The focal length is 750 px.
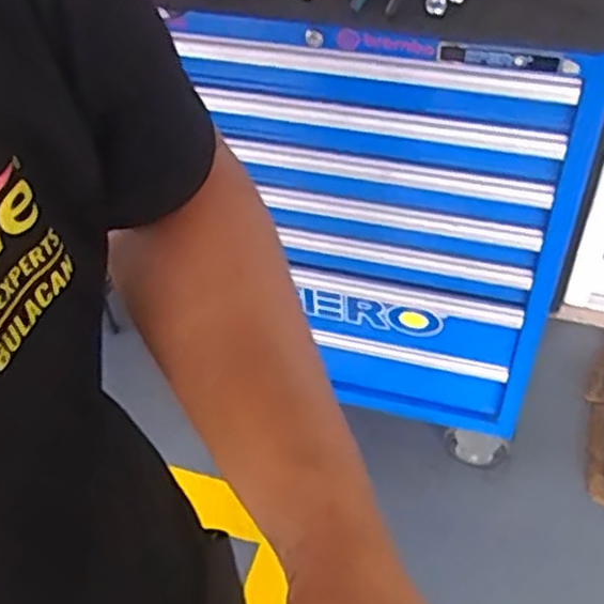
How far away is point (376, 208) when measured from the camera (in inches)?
40.26

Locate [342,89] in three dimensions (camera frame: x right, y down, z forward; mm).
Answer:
(50, -259, 906)

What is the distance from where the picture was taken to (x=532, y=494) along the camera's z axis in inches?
57.83

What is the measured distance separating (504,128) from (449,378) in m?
0.510

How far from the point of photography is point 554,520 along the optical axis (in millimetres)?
1439

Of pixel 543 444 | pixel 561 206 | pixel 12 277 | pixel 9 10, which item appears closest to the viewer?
pixel 9 10

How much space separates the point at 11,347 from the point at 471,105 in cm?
72.1

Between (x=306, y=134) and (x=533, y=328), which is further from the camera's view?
(x=533, y=328)

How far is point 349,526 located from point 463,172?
71.9 centimetres

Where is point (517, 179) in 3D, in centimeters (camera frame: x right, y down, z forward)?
(26.7, -15.2, 91.8)

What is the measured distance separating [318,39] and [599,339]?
1.049 metres

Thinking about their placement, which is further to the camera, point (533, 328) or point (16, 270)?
point (533, 328)

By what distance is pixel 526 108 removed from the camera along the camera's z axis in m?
0.839

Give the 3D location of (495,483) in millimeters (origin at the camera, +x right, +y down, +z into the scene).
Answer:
(389, 365, 1498)

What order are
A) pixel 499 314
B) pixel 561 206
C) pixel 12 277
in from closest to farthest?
pixel 12 277 < pixel 561 206 < pixel 499 314

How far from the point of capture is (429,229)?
102.5 cm

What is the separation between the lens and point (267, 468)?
320mm

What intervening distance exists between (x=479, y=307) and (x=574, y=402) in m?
0.550

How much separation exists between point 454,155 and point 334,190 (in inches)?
7.08

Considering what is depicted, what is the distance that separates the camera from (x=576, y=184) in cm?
90.9

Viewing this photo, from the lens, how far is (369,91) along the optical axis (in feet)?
2.940

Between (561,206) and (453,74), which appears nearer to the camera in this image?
(453,74)

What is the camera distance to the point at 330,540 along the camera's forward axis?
0.284 metres
